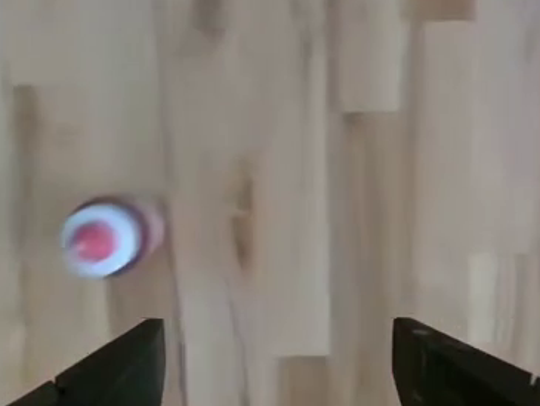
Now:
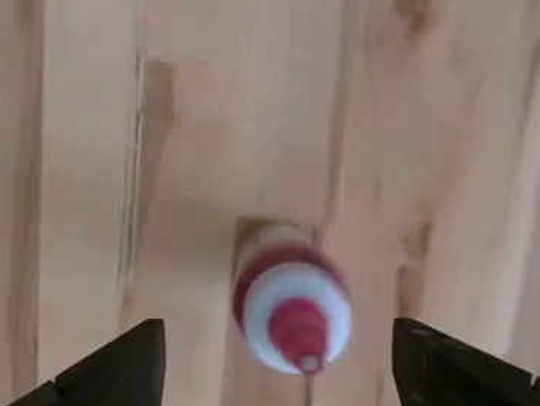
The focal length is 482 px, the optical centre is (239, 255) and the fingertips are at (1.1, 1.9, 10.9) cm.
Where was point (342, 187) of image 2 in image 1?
[176, 163]
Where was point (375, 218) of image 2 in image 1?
[206, 183]
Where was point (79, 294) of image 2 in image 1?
out of view
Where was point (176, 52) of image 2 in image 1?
[35, 79]
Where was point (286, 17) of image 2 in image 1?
[112, 43]
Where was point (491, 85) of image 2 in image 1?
[277, 74]
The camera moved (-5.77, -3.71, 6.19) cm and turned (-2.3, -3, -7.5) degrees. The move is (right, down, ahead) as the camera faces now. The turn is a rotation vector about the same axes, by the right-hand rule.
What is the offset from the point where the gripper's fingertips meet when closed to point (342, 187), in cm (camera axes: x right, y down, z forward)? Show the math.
Match in image 1: (176, 163)
Lens distortion: small
With the camera's turn undone = (176, 163) rotated by (2.3, 3, 7.5) degrees = (215, 137)
Parallax in x = 215 - 342 = -127 px
Pixels from centre = 215 - 239 = -24 px
Depth = (focal length * move right - pixels from centre * move ahead) / parallax = (482 * (-5.77) - (-24) * 6.19) / (-127) = (-2781.14 - (-148.56)) / (-127) = -2632.58 / (-127) = 20.7 cm
Right of the camera = (x - centre x) * depth / focal length = (342 - 239) * 20.7 / 482 = 4.4 cm
Down from the camera = (y - centre y) * depth / focal length = (187 - 255) * 20.7 / 482 = -2.9 cm
From the fingertips = (right, down, depth) - fingertips = (4.4, -2.9, 20.7) - (1.1, 1.9, 10.9) = (3.3, -4.8, 9.8) cm
Between the fingers? no
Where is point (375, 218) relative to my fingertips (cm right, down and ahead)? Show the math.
Match in image 1: (206, 183)
Lens distortion: small
With the camera's turn undone = (206, 183) rotated by (2.3, 3, 7.5) degrees = (242, 161)
Parallax in x = 242 - 375 = -133 px
Pixels from centre = 242 - 239 = 3 px
Depth = (focal length * move right - pixels from centre * move ahead) / parallax = (482 * (-5.77) - 3 * 6.19) / (-133) = (-2781.14 - 18.57) / (-133) = -2799.71 / (-133) = 21.1 cm
Right of the camera = (x - centre x) * depth / focal length = (375 - 239) * 21.1 / 482 = 6.0 cm
Down from the camera = (y - centre y) * depth / focal length = (218 - 255) * 21.1 / 482 = -1.6 cm
From the fingertips = (right, down, depth) - fingertips = (6.0, -1.6, 21.1) - (1.1, 1.9, 10.9) = (4.9, -3.5, 10.2) cm
Between the fingers? no
